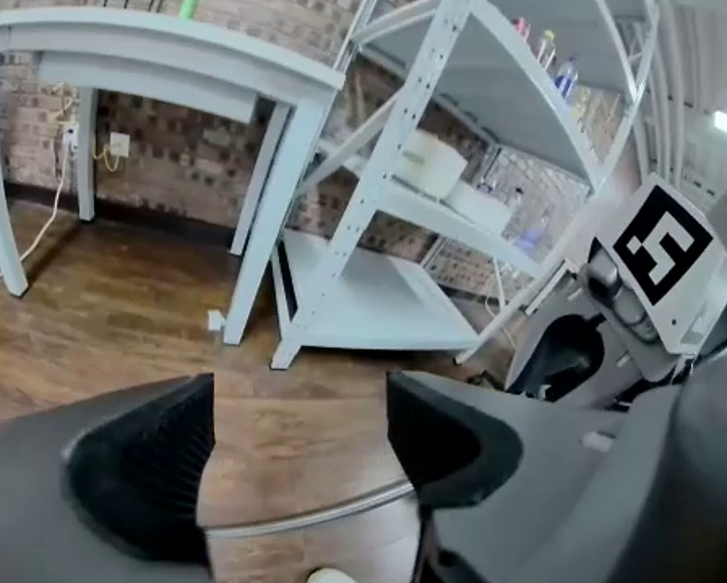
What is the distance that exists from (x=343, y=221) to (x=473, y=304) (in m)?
1.921

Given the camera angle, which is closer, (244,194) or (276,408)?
(276,408)

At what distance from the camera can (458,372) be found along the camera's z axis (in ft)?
4.057

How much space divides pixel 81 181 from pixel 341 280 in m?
1.162

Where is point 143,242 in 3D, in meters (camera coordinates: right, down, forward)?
(-0.891, -0.179, 0.737)

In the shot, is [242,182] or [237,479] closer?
[237,479]

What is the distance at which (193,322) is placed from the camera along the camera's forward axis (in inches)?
26.16

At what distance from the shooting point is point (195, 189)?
31.54 inches

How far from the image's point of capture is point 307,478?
54.2 centimetres

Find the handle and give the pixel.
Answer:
[307,517]

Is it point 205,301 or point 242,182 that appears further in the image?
point 242,182

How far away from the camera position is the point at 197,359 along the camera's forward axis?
592 mm

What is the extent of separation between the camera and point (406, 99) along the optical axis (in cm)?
35.2

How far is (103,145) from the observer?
50.5 cm

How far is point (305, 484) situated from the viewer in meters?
0.528

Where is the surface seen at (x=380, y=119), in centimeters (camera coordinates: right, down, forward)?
(4.8, -33.7, 42.3)

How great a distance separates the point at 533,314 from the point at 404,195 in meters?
3.217

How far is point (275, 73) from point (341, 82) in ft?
0.367
